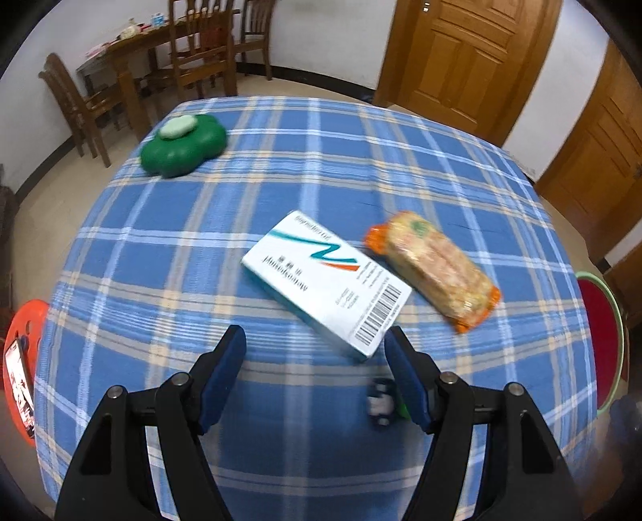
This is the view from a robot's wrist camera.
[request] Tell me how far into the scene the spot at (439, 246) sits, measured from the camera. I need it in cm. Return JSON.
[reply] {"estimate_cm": 15.0}
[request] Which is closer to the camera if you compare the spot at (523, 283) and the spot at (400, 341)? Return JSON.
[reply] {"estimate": "spot at (400, 341)"}
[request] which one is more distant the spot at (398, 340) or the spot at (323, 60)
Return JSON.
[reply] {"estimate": "spot at (323, 60)"}
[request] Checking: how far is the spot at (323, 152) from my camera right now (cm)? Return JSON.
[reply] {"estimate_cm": 22.5}
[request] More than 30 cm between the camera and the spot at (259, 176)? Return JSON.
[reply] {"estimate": false}
